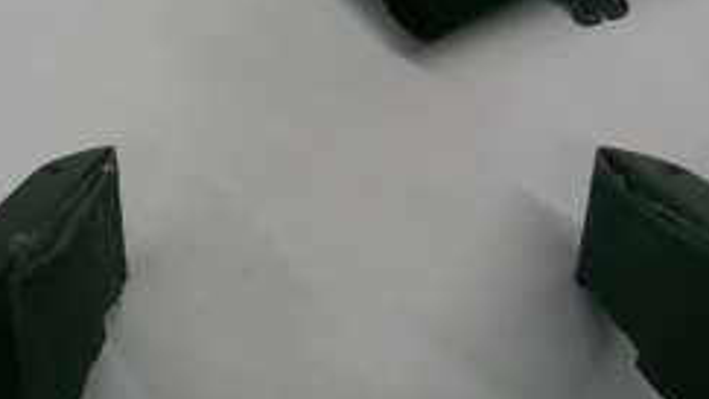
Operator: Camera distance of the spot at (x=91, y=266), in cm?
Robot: 7.6 centimetres.
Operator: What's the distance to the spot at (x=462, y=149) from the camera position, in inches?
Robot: About 4.6 inches.
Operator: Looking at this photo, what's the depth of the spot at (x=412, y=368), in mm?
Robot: It's about 100 millimetres away.
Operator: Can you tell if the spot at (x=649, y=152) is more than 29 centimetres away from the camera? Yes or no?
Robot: No
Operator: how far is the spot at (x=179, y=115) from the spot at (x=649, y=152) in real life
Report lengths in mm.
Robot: Around 86 millimetres, point to point.
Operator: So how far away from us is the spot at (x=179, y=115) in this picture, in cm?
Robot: Its depth is about 11.6 centimetres.
